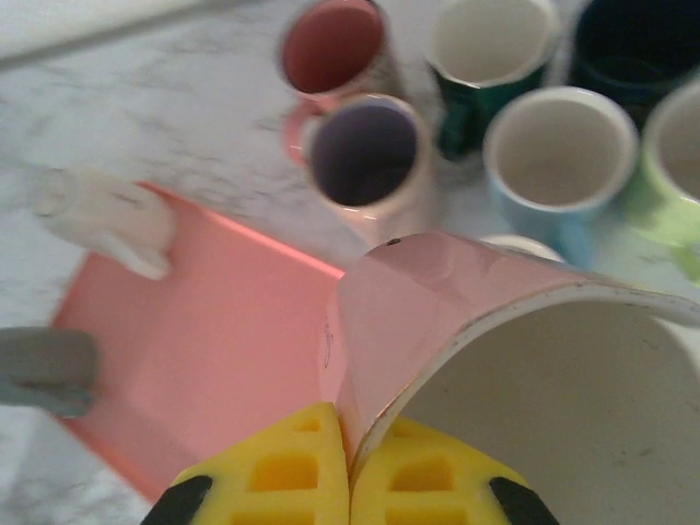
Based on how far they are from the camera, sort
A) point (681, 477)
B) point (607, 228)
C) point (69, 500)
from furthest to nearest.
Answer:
point (69, 500), point (607, 228), point (681, 477)

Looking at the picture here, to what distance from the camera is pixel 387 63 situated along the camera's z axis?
1.045 feet

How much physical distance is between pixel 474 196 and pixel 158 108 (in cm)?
39.9

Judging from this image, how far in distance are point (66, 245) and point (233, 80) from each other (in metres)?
0.285

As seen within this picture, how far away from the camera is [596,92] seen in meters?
0.290

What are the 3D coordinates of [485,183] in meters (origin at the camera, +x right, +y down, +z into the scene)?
(0.119, -0.073, 0.378)

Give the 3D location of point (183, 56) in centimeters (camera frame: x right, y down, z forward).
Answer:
(-20.9, -26.3, 53.6)

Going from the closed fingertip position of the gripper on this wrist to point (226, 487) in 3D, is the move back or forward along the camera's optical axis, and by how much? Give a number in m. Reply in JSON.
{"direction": "back", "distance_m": 0.032}

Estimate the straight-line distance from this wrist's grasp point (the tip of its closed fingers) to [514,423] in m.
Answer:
0.062

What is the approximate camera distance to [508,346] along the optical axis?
0.436ft

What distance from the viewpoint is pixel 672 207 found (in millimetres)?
254

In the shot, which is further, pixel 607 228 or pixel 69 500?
pixel 69 500

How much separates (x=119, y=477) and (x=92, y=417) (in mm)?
70

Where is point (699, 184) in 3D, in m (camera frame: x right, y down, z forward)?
(0.265, -0.062, 0.323)

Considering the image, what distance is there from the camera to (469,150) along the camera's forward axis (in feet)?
1.094

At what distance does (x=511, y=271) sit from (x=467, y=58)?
0.935ft

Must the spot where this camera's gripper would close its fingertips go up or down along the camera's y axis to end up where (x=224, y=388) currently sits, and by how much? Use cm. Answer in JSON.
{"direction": "down", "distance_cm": 8.0}

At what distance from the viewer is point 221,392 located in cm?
40.7

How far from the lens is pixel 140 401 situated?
1.417 ft

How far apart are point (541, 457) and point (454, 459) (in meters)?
0.069

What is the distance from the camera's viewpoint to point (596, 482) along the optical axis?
112 mm

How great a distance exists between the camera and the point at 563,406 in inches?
4.85

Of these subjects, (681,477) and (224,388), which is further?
(224,388)

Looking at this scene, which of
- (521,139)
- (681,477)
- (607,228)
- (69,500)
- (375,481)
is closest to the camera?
(375,481)

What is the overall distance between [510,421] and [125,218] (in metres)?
0.394

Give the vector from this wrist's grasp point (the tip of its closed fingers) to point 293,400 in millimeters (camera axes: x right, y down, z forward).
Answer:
(-51, 84, 290)

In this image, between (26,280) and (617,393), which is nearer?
(617,393)
